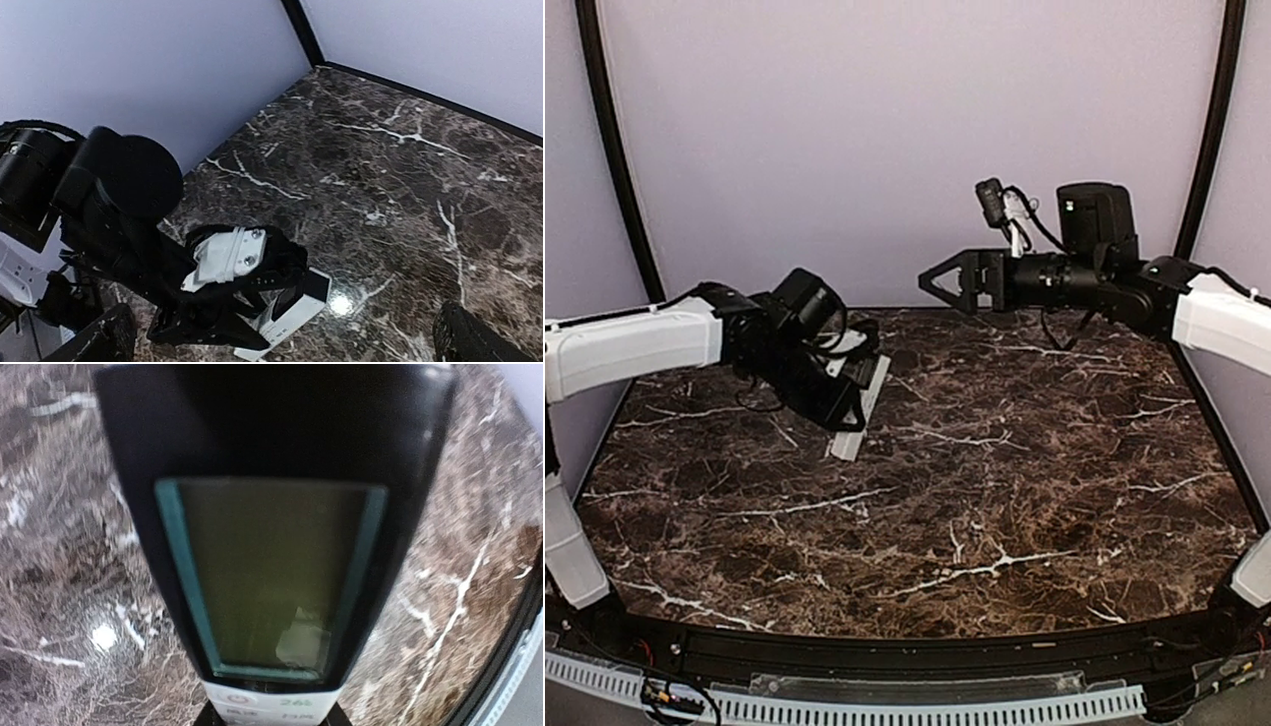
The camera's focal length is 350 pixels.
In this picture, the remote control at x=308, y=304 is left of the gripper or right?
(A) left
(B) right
B

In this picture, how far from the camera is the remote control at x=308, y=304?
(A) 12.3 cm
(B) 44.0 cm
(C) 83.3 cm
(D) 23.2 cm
D

